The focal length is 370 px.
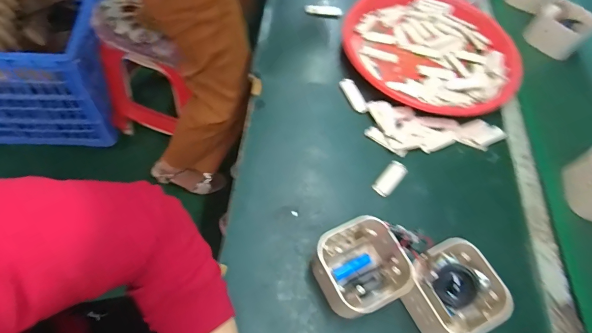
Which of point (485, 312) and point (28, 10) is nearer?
point (485, 312)

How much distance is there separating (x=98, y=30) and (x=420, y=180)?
2.964 ft

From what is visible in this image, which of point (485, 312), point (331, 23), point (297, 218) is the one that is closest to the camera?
point (485, 312)

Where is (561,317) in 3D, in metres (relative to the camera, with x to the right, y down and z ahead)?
(0.319, 0.181, 0.448)

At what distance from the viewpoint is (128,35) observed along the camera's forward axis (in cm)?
93.5

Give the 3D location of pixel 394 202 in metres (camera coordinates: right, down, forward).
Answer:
(0.131, 0.049, 0.491)

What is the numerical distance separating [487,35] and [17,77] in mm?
1179

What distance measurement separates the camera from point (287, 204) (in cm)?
47.1

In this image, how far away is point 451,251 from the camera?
41.4 cm

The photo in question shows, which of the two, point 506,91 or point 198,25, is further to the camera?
point 198,25

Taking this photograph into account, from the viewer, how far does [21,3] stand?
1.085 m

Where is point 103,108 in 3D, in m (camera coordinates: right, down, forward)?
(-0.641, -0.191, 1.202)

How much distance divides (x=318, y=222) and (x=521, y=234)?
27.2 centimetres

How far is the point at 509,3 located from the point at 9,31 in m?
1.255

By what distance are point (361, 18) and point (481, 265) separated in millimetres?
467

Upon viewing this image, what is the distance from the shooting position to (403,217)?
48.1 centimetres

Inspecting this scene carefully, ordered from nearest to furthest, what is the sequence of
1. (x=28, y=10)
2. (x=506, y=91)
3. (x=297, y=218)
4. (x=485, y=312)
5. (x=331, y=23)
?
(x=485, y=312) → (x=297, y=218) → (x=506, y=91) → (x=331, y=23) → (x=28, y=10)

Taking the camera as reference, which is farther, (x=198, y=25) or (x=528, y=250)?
(x=198, y=25)

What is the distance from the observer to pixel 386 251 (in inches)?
16.40

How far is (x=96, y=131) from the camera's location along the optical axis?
1.256 m

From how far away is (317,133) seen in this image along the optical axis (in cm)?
54.9

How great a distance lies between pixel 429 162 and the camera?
20.91 inches

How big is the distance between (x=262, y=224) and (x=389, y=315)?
179 millimetres
